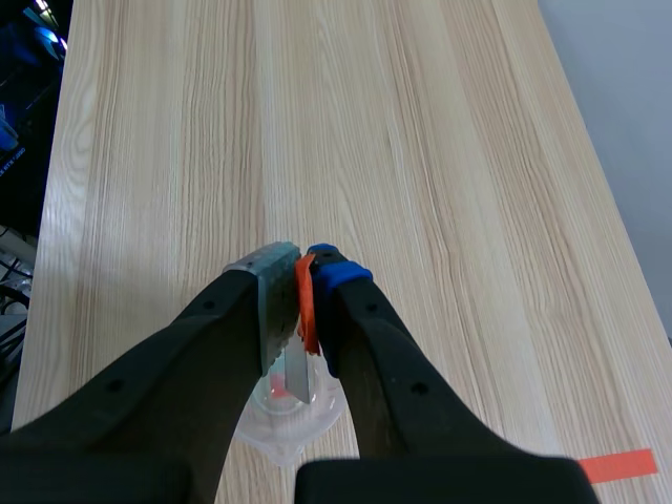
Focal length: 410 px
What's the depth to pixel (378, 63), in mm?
504

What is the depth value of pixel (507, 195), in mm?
462

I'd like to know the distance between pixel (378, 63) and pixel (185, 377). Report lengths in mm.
505

